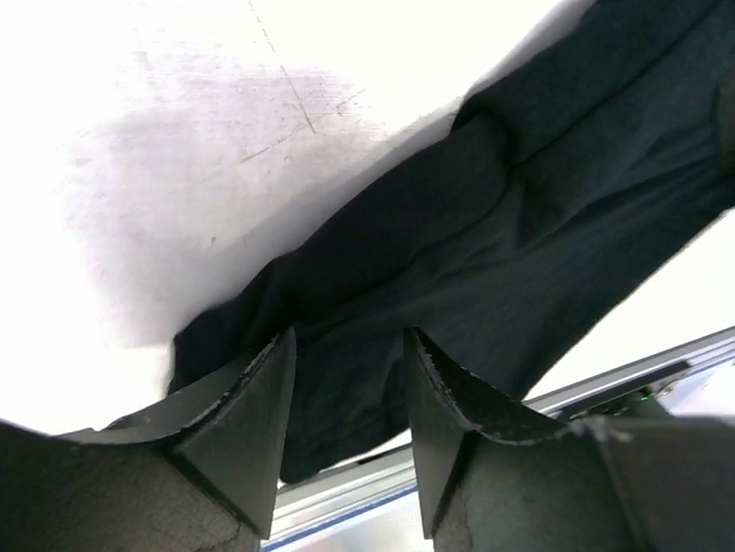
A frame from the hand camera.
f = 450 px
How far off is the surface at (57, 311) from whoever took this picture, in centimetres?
approximately 11.7 centimeters

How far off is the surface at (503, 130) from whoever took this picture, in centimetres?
approximately 13.4 centimeters

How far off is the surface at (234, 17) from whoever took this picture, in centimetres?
approximately 8.9 centimeters

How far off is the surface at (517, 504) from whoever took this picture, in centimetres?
approximately 5.1 centimeters

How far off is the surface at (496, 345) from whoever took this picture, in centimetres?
approximately 21.7 centimeters

